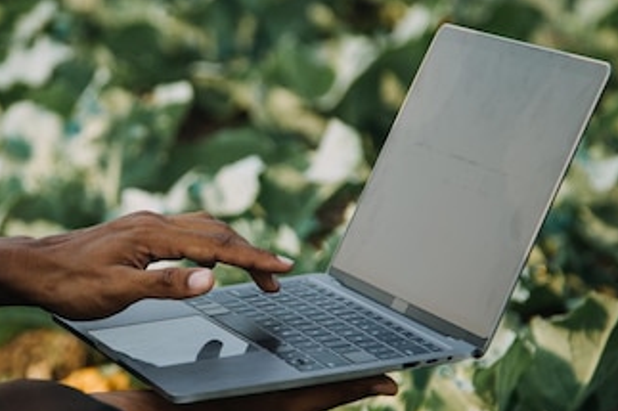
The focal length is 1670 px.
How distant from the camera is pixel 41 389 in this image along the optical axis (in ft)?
5.48

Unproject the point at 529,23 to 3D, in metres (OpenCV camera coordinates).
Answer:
(0.64, -0.53, 4.96)

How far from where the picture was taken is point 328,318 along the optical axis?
2308 millimetres

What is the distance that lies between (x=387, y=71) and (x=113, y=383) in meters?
1.25

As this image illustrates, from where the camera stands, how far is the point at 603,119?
13.5 ft

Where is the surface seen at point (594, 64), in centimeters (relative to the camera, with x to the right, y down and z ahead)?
(37, -19, 223)

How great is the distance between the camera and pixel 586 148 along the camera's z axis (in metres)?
3.84

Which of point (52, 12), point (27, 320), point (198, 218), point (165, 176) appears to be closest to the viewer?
point (198, 218)

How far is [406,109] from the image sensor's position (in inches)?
98.7

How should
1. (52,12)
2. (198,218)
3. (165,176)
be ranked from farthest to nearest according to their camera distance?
(52,12), (165,176), (198,218)

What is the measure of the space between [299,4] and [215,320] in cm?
350

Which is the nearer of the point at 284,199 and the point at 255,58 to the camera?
the point at 284,199

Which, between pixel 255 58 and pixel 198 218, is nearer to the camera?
pixel 198 218

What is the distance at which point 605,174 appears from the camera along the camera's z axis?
354 centimetres

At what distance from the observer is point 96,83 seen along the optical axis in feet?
14.6

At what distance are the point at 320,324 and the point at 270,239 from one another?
103 centimetres

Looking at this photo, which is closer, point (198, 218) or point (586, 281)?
point (198, 218)

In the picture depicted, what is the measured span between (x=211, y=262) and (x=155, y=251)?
85 millimetres

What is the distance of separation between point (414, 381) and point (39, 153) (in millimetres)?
1471

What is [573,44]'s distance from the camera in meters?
5.20

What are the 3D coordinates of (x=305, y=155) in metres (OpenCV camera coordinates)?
(-0.01, -0.12, 3.96)

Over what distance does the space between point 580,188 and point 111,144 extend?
1.11 meters

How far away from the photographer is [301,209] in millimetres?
3758
